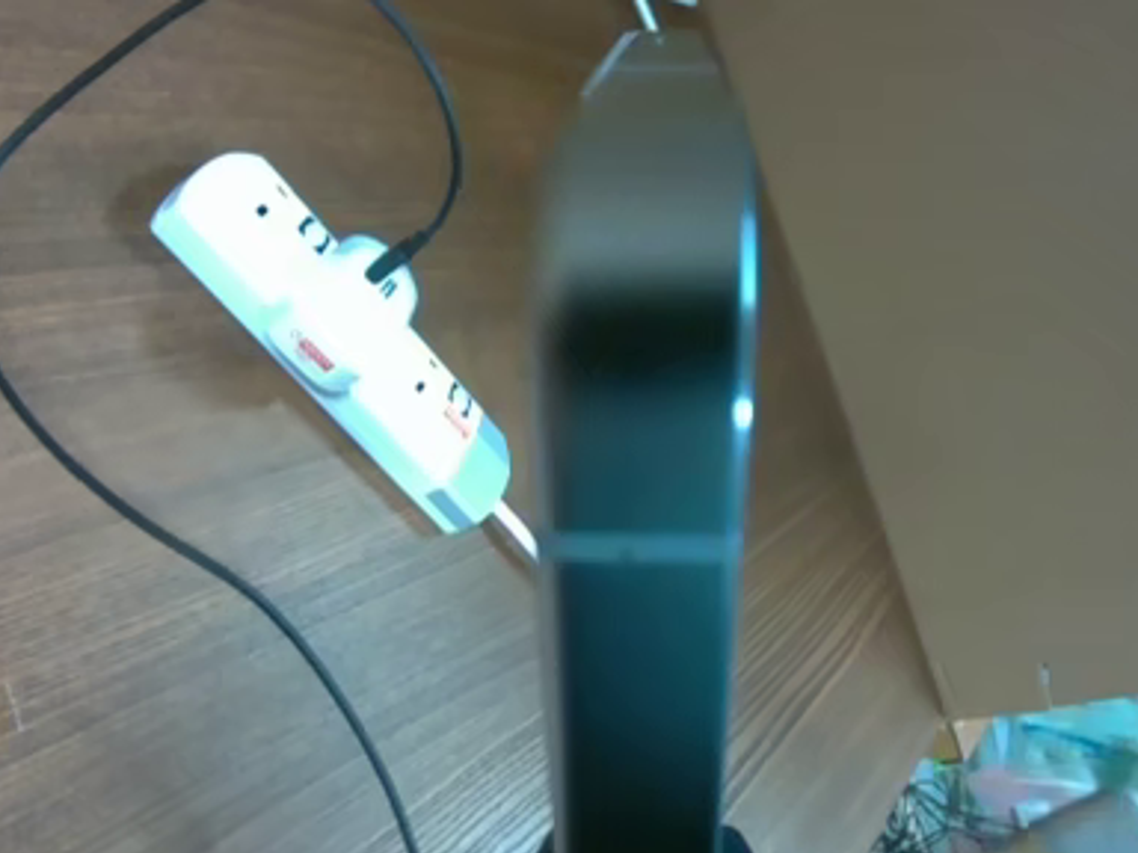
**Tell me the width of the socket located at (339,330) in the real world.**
71 mm

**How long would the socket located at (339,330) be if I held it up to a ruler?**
203 mm

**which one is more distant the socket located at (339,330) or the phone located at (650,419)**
the socket

